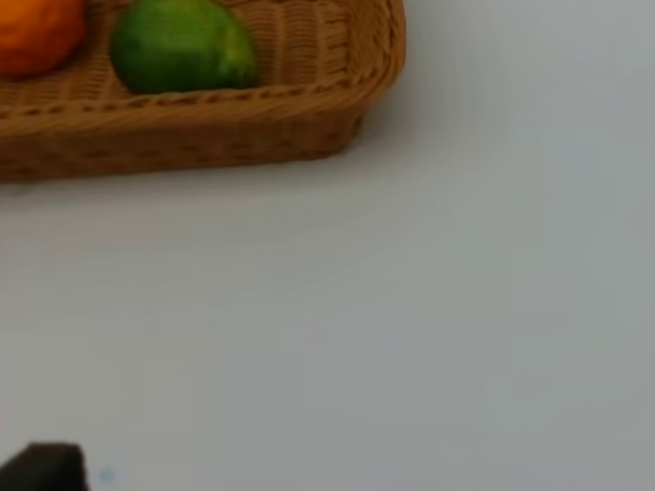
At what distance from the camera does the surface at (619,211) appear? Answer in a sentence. I'd estimate 20.5in.
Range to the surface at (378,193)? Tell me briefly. Around 21.5in.
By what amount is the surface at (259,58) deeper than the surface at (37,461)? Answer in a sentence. I'd say 20.6in.
